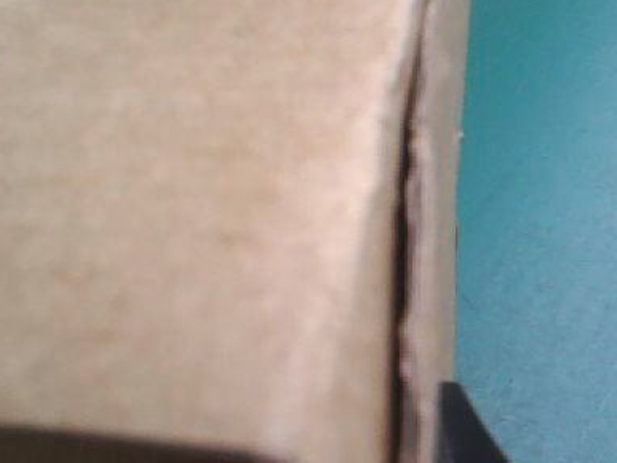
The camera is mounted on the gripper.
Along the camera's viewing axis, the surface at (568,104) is 12.4 inches out.
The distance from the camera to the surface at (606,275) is 10.7 inches.
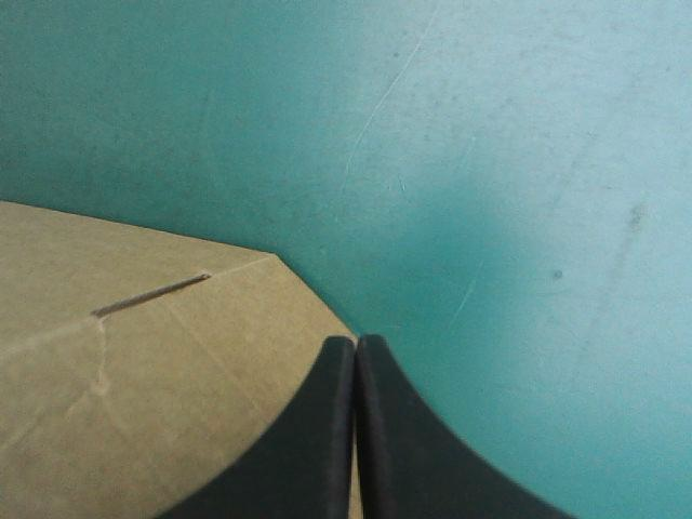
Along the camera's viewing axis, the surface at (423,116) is 9.1 inches out.
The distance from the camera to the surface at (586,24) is 8.5 inches.
